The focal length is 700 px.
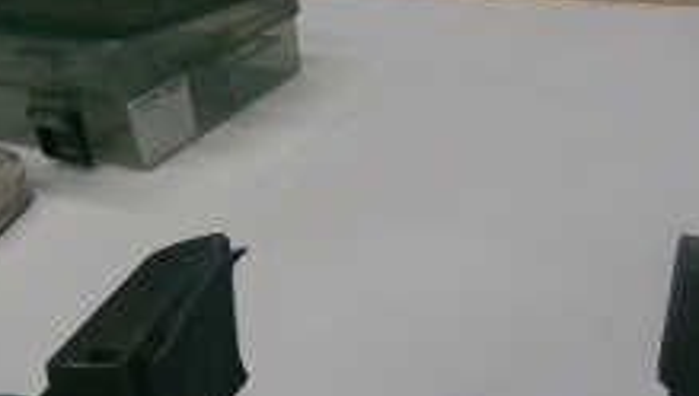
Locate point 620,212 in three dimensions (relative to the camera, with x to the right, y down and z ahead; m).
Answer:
(0.097, 0.005, 0.242)

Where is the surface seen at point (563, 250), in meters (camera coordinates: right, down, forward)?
(0.071, 0.018, 0.226)

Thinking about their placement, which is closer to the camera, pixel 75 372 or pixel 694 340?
pixel 75 372

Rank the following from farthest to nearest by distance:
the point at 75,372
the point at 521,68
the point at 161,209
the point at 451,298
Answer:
the point at 521,68 > the point at 161,209 > the point at 451,298 > the point at 75,372

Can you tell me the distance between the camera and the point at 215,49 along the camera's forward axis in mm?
327

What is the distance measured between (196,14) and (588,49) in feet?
0.688

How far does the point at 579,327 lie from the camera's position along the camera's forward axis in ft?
0.634

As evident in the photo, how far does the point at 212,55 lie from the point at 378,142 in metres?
0.085

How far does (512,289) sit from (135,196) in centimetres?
16.0

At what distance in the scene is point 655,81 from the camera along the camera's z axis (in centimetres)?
33.9

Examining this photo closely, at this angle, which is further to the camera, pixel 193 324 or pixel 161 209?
pixel 161 209

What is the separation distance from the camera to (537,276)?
0.708ft

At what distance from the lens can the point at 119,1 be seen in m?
0.423

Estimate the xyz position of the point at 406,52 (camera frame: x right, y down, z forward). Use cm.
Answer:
(3.4, -8.3, 40.8)

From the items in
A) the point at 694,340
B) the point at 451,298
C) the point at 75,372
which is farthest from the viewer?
the point at 451,298

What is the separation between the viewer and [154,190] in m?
0.291

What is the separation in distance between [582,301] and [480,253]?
0.129 ft

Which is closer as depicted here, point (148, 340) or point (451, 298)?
point (148, 340)

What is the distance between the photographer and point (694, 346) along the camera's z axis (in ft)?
0.287

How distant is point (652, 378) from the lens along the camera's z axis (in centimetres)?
17.3

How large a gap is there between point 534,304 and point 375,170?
0.103 m

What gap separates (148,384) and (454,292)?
153 millimetres

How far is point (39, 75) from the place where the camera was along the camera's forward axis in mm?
304
